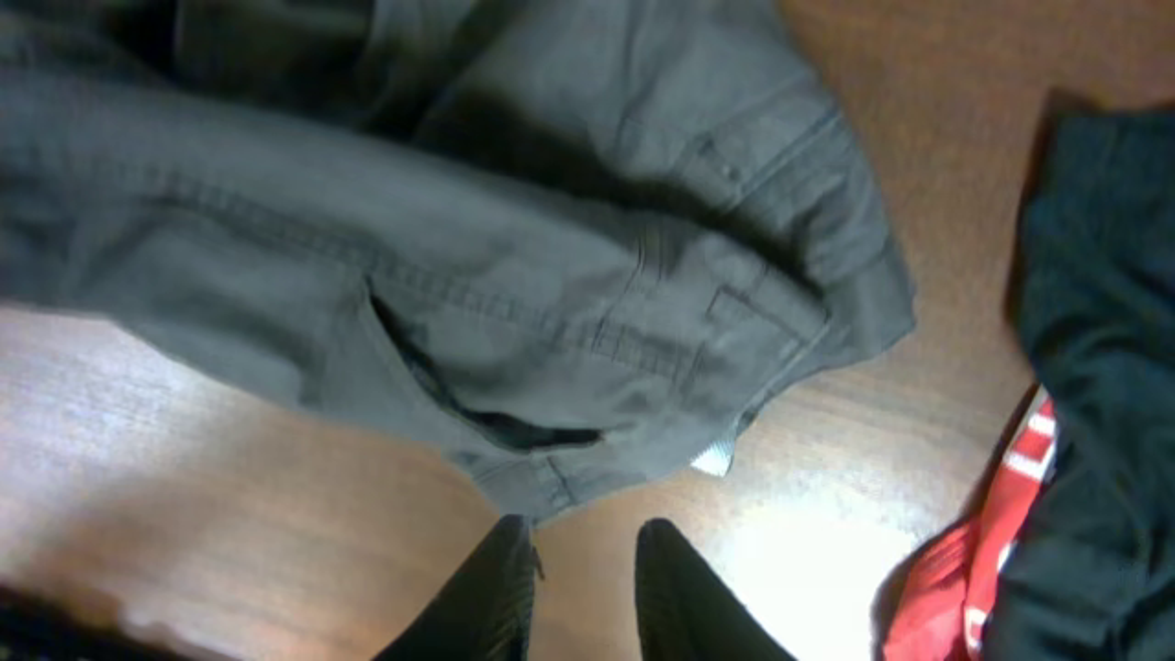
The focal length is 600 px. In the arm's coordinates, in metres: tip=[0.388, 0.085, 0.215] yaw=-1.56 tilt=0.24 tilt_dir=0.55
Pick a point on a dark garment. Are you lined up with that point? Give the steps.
Dark garment: at (1087, 584)
Where the gripper would land: (629, 343)
Offset right in the picture ≈ 0.221 m
Offset up in the picture ≈ -0.127 m
Picture right, in the arm's axes = (cos(yaw), sin(yaw)) = (cos(-1.56), sin(-1.56)) = (0.011, -1.000)
Picture up, in the arm's axes = (-sin(yaw), cos(yaw)) = (1.000, 0.011)
Move = offset right × picture right + offset up × picture up = 0.221 × (0.011, -1.000) + (-0.127) × (1.000, 0.011) = (-0.125, -0.222) m
New position = tip + move = (0.388, 0.085) + (-0.125, -0.222) = (0.263, -0.137) m
Length of the move = √((-0.125)² + (-0.222)²) = 0.255 m
Lined up (within 0.02 m)? 0.255 ≥ 0.02, so no
